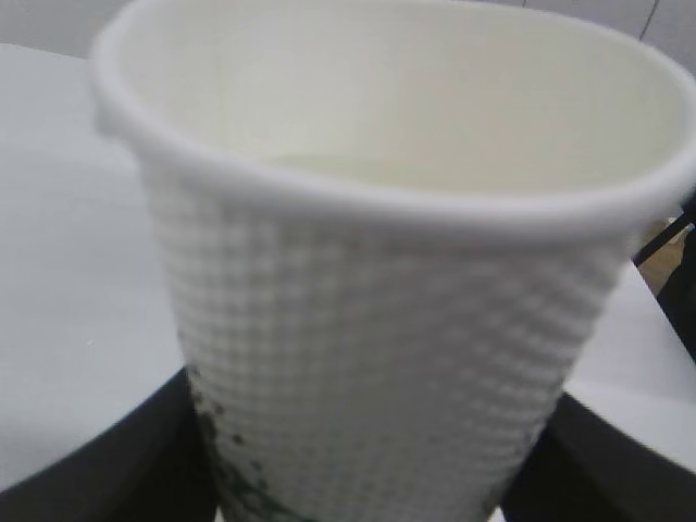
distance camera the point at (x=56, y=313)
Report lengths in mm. Somewhere near 237 mm.
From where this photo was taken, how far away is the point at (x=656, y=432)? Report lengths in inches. Roughly 9 in from the viewpoint.
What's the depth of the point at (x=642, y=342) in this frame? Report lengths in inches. 12 in or so.
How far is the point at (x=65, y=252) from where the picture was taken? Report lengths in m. The point at (x=65, y=252) sits about 0.27 m away.
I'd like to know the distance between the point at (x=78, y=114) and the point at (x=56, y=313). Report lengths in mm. Straight line: 222 mm.
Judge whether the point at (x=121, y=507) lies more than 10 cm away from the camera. No.
